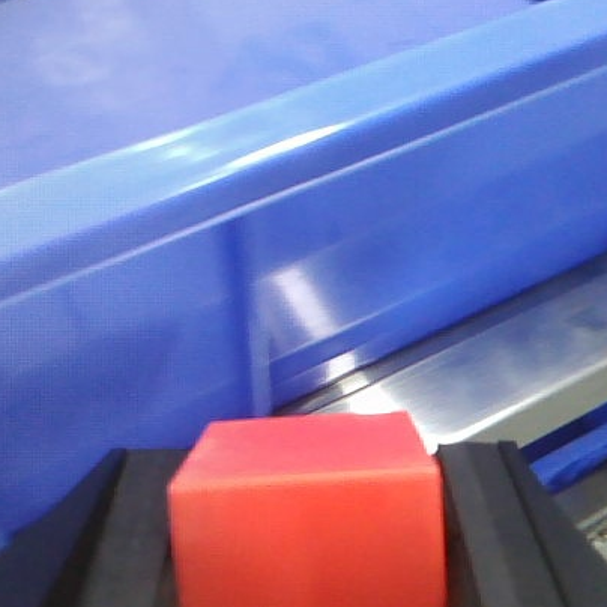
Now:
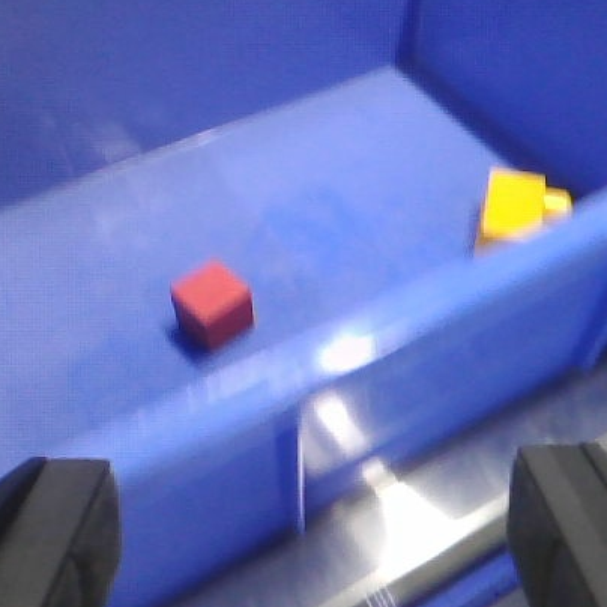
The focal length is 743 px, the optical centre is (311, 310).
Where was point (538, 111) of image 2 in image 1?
out of view
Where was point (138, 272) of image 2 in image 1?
[78, 109]
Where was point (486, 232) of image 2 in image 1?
hidden
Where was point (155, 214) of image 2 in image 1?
[105, 44]
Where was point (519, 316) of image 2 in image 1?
[569, 143]
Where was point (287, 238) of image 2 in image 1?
[267, 80]
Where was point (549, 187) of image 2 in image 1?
hidden
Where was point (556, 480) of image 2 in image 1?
on the gripper
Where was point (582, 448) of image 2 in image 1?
on the gripper
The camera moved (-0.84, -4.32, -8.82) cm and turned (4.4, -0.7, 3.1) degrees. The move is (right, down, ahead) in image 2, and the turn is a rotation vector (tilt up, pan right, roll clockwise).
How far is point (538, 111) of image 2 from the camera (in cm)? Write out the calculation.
Same point in image 1: out of view, so can't triangulate
Depth ≈ 52.3 cm
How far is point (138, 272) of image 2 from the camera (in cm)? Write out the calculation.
Same point in image 1: (78, 109)
Lens distortion: small
Without the rotation = (78, 109) rotated by (-4.4, 0.7, -3.1) degrees = (83, 182)
Parallax in y = 182 − 272 = -90 px
Pixels from centre = 182 − 310 = -128 px
Depth = (focal length × move down − pixels from centre × move ahead) ÷ parallax = (743 × (-4.32) − (-128) × (-8.82)) ÷ (-90) = (-3209.76 − 1128.96) ÷ (-90) = -4338.72 ÷ (-90) = 48.2 cm
